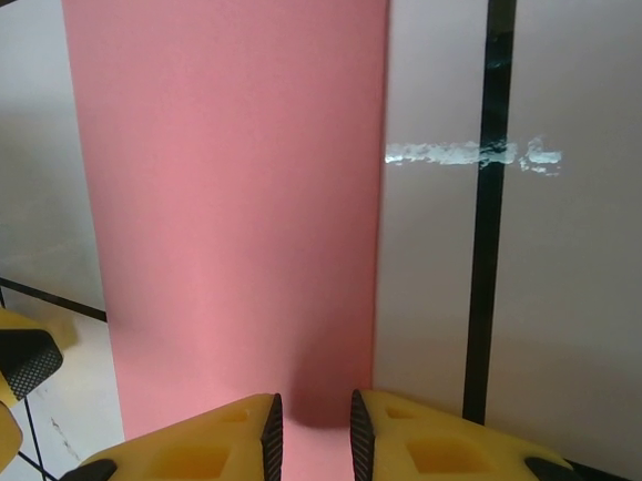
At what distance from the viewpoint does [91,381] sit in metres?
0.159

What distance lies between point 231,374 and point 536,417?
7.3 cm

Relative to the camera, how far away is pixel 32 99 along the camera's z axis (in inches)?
5.38

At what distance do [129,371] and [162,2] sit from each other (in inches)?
4.36

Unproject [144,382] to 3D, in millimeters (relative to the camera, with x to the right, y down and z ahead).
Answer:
(-57, 46, 139)

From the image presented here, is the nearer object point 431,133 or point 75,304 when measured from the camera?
point 431,133

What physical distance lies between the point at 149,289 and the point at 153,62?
6.2 centimetres

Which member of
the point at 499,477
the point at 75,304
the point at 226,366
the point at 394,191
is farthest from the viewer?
the point at 75,304

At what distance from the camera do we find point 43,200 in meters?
0.147

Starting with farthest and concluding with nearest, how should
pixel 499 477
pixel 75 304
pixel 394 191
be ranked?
pixel 75 304 > pixel 394 191 > pixel 499 477

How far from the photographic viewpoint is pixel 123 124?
115 millimetres

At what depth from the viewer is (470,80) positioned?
0.069 meters

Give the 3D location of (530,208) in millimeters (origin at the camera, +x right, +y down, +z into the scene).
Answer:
(32, -5, 68)

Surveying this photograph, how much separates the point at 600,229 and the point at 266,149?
0.062m

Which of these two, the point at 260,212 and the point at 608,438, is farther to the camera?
the point at 260,212

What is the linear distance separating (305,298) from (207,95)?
50 mm

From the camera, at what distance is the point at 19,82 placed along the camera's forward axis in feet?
0.454

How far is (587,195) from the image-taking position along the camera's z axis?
64 millimetres

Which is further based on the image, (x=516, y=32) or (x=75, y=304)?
(x=75, y=304)

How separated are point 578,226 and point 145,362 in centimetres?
12.4

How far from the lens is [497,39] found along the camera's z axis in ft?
0.215

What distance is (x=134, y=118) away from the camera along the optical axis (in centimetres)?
11.2

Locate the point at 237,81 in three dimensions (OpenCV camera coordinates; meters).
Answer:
(-0.018, -0.033, 0.092)
